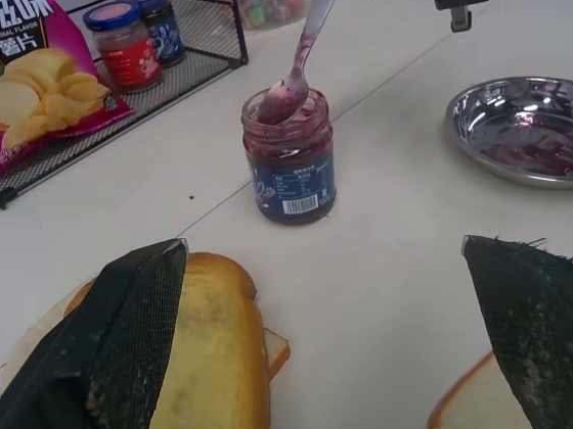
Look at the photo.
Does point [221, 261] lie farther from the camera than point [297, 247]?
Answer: no
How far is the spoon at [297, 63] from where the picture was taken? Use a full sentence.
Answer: From the lens, the spoon at [297, 63] is about 0.250 m away.
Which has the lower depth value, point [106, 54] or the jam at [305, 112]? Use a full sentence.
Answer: Weighing point [106, 54] against the jam at [305, 112] for camera distance, the nearer is the jam at [305, 112].
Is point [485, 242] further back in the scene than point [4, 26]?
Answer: no
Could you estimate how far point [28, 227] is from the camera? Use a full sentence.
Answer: The estimated depth of point [28, 227] from the camera is 0.311 m.
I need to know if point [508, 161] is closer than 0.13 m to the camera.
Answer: no
